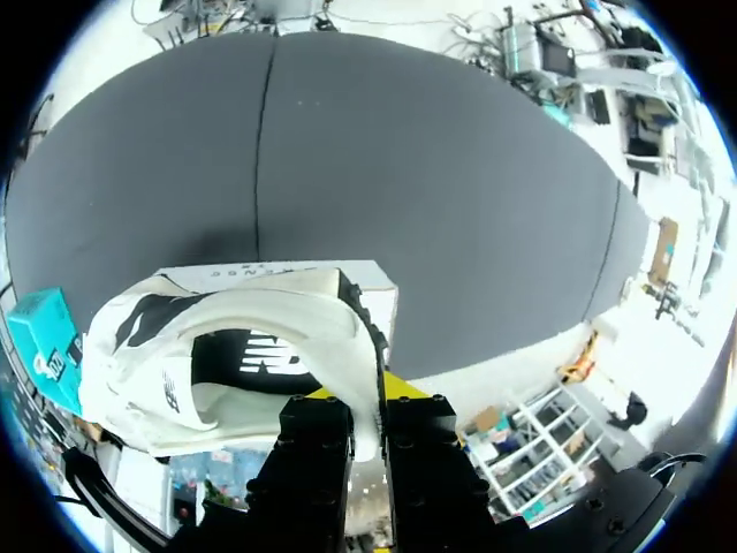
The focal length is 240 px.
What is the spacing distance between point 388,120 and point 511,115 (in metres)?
0.27

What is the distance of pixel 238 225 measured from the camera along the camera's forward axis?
31.2 centimetres

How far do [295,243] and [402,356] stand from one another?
32.1cm

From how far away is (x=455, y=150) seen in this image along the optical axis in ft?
1.13

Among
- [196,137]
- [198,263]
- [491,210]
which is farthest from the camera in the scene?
[491,210]

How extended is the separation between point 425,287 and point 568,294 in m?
0.60

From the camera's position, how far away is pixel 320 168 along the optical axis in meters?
0.31

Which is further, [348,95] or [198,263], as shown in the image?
[198,263]

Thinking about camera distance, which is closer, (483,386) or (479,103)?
(479,103)

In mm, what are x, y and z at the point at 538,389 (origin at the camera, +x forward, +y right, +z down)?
(2865, 2659, 1680)

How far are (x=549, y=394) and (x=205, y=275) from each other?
4.57 metres

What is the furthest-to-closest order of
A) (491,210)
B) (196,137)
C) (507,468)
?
(507,468) → (491,210) → (196,137)

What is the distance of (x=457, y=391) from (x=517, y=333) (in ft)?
5.73

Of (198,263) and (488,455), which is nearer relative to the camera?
(198,263)

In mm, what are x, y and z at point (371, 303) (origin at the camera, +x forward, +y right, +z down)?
(305, 3, 26)

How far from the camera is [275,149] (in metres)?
0.28

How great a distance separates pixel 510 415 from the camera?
8.526ft

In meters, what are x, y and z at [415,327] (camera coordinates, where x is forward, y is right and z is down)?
(0.476, 0.092, 0.090)

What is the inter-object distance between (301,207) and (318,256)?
3.11 inches

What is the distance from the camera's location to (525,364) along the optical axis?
7.506 ft

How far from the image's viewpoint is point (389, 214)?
0.37 meters

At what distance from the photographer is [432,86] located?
28.9 centimetres

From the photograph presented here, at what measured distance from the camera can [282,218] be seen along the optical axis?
12.88 inches
